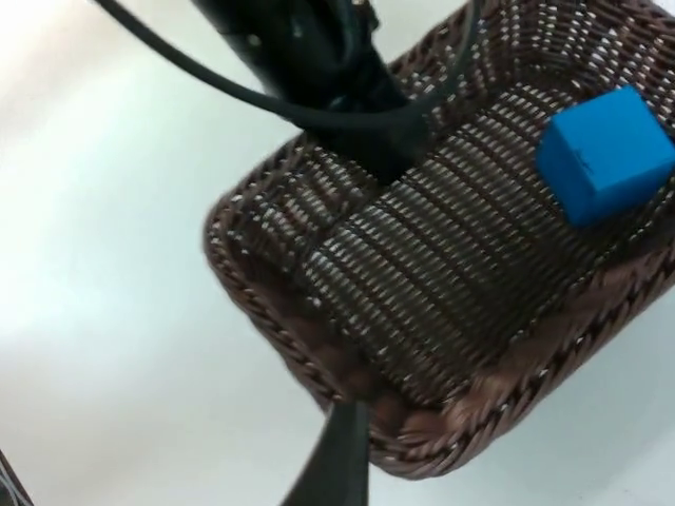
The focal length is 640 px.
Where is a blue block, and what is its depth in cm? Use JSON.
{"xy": [605, 153], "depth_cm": 36.8}
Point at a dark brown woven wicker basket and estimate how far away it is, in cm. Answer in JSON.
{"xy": [439, 297], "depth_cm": 41.8}
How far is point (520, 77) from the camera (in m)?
0.456
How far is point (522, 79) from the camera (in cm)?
45.8
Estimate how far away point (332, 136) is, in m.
0.311
